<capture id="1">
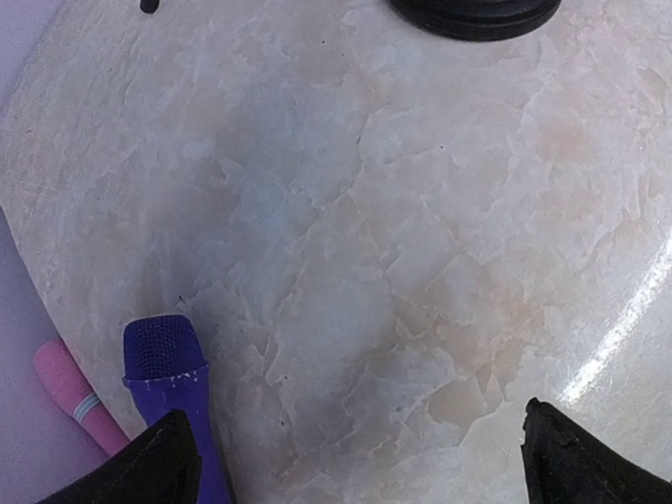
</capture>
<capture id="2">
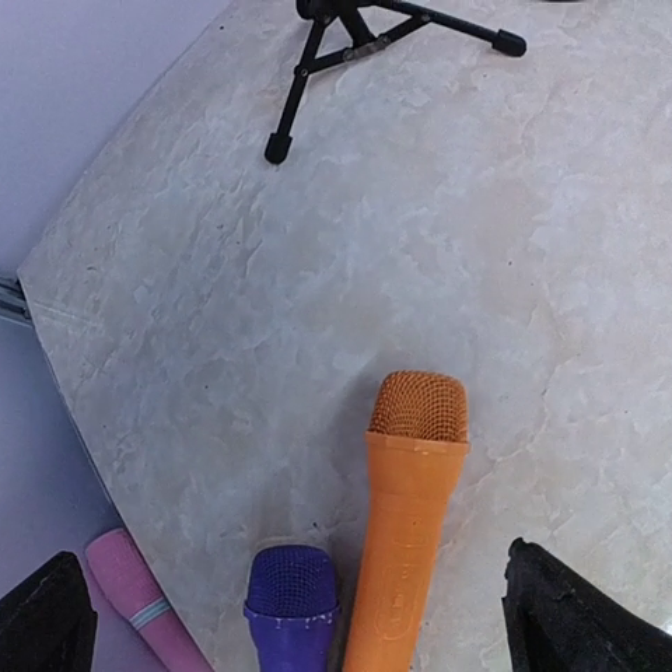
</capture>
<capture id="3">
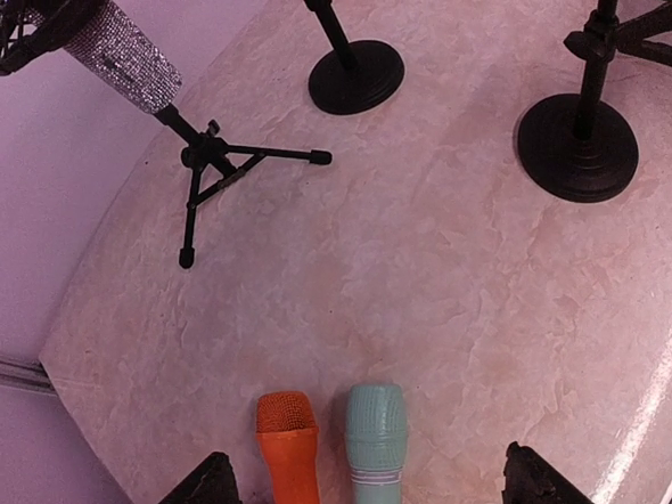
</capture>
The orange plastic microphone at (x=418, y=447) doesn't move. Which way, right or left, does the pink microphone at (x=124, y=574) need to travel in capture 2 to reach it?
right
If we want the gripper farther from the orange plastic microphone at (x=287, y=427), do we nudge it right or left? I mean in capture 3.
right
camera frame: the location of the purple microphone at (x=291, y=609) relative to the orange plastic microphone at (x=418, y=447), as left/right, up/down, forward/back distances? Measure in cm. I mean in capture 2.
left by 5.3, down by 8.2, forward by 1.1
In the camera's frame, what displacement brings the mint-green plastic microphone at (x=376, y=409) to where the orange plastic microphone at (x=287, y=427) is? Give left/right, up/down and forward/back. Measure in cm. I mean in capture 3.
left by 6.3, down by 1.9, forward by 1.1
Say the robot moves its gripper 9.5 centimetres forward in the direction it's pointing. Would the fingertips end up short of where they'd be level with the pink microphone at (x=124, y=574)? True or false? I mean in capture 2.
True
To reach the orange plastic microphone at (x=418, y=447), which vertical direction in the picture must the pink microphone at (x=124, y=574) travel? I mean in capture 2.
up
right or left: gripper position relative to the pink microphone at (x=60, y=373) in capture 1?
right
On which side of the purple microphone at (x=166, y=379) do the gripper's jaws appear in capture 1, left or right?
right
